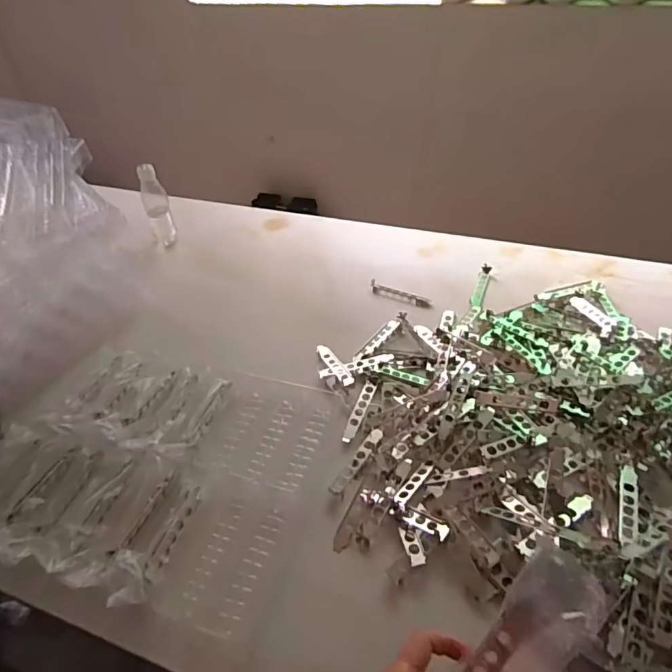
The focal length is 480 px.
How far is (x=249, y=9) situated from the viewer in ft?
5.339

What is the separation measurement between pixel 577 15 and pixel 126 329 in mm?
1422

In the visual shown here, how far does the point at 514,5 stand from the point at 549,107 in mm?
345

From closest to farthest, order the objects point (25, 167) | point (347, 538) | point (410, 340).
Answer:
point (347, 538) < point (25, 167) < point (410, 340)

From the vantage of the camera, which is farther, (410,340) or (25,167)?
(410,340)

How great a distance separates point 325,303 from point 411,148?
103.5cm

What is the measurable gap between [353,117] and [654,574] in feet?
5.332

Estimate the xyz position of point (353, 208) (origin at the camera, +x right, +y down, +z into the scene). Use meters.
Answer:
(0.073, -0.511, 1.928)

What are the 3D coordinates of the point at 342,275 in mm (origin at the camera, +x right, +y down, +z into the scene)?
(15, -121, 967)

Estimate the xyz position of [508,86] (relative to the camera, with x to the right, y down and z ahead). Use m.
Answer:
(0.548, -0.790, 1.523)

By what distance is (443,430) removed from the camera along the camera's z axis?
2.128 feet

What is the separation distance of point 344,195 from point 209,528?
1.559 meters

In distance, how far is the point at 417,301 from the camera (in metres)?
0.888

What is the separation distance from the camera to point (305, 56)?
165.1 centimetres

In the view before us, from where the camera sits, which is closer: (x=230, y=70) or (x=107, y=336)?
(x=107, y=336)

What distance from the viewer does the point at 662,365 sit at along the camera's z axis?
2.370 ft

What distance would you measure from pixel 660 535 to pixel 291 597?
401 millimetres

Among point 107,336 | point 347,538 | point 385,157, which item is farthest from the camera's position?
point 385,157

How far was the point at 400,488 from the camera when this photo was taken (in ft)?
1.968

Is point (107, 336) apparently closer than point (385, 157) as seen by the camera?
Yes

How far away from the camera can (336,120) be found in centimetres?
174.4

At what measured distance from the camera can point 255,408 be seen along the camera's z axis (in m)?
0.718

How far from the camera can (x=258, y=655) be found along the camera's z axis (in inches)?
19.69
